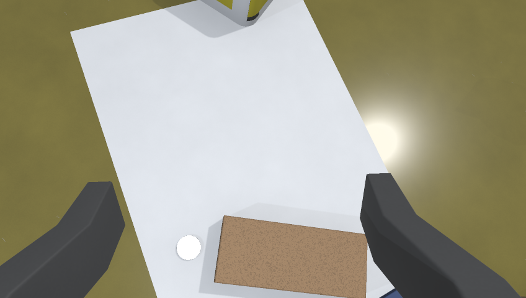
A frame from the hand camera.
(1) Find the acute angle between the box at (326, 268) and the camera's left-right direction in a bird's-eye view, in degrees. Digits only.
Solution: 7
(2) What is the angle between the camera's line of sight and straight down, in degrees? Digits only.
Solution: 19
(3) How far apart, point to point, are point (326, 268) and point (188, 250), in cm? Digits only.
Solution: 11.6
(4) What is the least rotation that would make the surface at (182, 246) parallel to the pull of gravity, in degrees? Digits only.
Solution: 90
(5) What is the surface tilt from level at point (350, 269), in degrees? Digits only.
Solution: 0
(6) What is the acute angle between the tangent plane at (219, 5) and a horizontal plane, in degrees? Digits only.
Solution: 90
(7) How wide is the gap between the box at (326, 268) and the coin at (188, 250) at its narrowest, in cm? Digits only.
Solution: 1.5
